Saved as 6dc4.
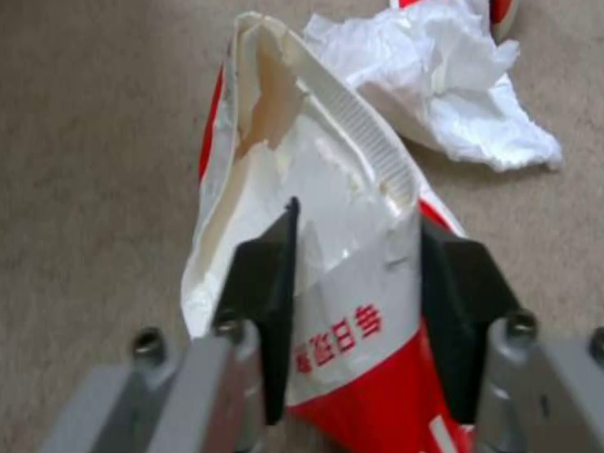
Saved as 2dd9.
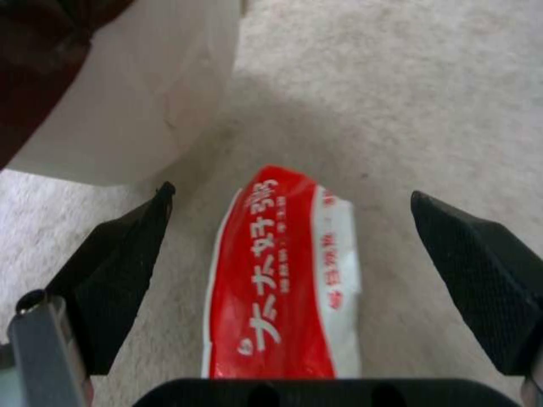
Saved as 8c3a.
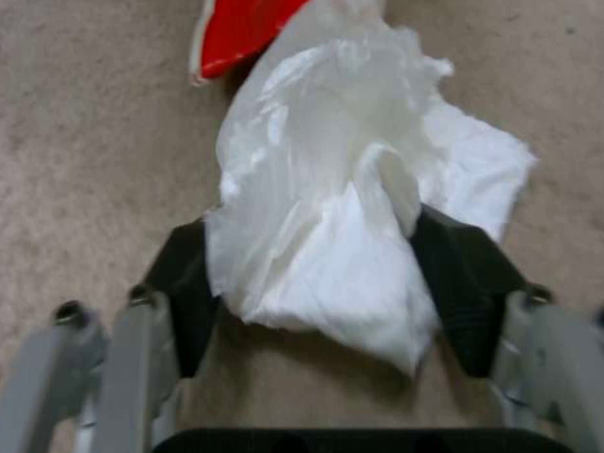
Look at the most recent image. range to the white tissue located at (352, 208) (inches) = 4.4
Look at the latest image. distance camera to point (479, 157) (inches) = 4.9
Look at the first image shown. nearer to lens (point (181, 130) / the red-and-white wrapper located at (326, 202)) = red-and-white wrapper located at (326, 202)
